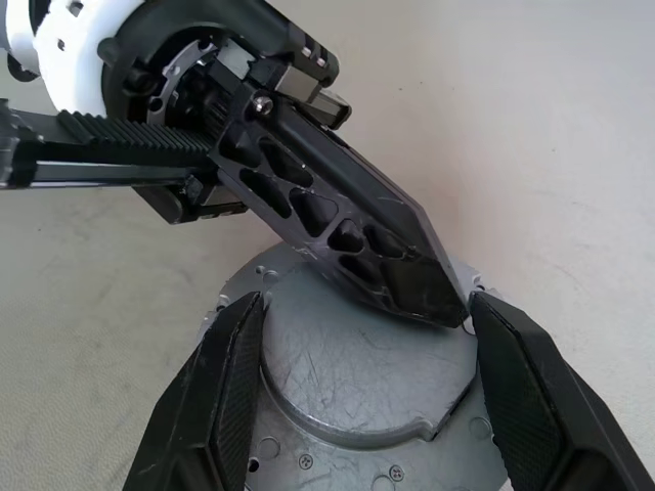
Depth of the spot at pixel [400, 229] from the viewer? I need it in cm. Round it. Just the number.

9

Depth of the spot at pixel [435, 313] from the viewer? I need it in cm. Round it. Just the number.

10

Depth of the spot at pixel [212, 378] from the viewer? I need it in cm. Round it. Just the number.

7

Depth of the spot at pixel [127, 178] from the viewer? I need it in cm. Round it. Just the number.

9

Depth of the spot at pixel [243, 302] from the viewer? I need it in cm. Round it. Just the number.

10

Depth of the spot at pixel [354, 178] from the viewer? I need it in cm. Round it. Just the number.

9

